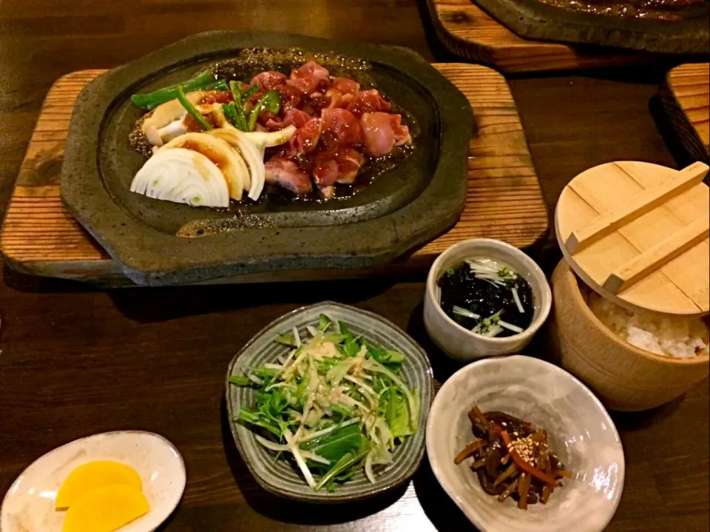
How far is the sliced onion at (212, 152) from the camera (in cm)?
49.8
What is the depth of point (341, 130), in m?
0.528
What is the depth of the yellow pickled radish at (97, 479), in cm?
37.6
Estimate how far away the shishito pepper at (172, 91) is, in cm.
55.3
